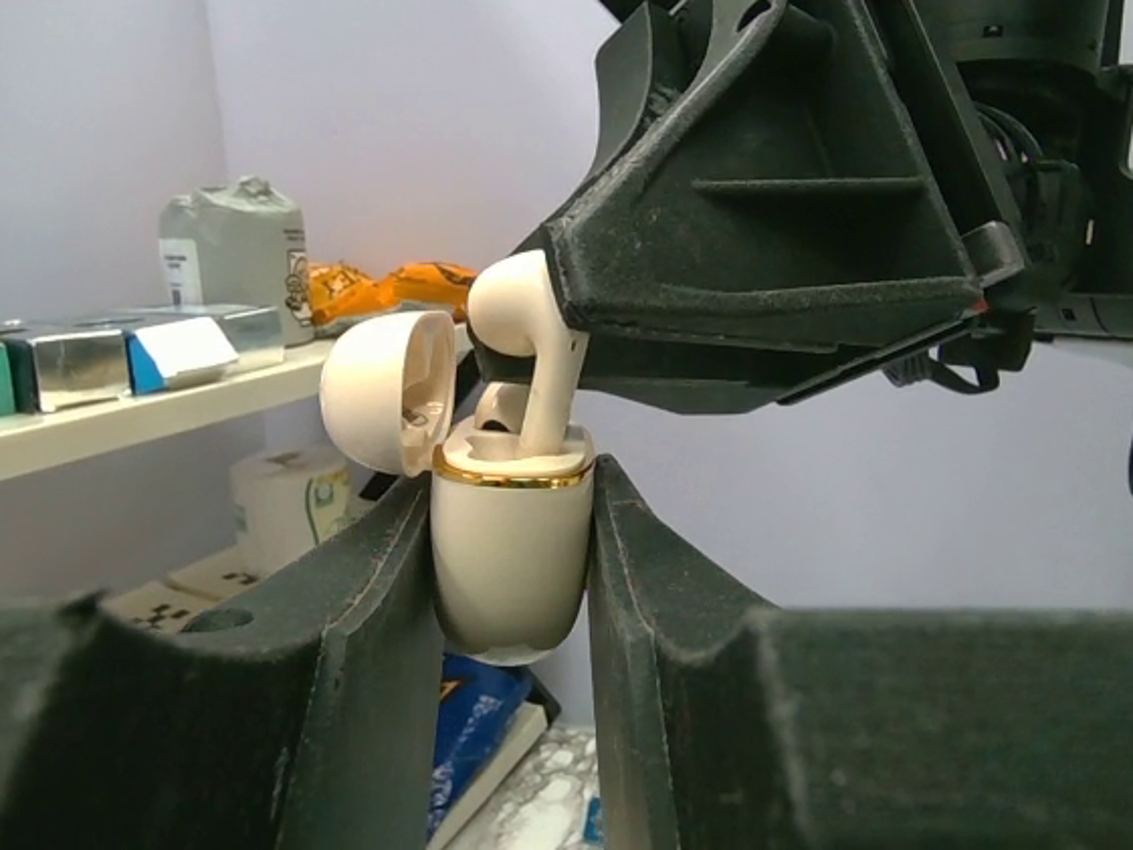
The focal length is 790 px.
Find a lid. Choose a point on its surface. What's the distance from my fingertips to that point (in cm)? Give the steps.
Where the fingertips would meet: pixel (518, 475), depth ≈ 14.9 cm
Lid: pixel (388, 384), depth ≈ 10.2 cm
Forward = object depth − fingertip depth = 10.2 − 14.9 = -4.7 cm
Right of the fingertips ≈ -1.5 cm
Down from the fingertips ≈ -1.8 cm
Straight-line distance = √(forward² + right² + down²) = √((-4.7)² + (-1.5)² + (-1.8)²) = 5.3 cm
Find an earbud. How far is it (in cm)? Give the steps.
Pixel: (513, 313)
Edge pixels: (503, 262), (565, 428)
Size in pixels = √((565 − 503)² + (428 − 262)²) = 177 px
True size ≈ 2.5 cm
Depth = focal length × true size / size in pixels = 790 × 2.5 / 177 = 11.2 cm
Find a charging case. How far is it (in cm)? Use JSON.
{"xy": [509, 515], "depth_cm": 10.7}
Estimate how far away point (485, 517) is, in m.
0.107
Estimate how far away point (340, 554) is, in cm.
9.4
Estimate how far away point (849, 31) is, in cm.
15.3
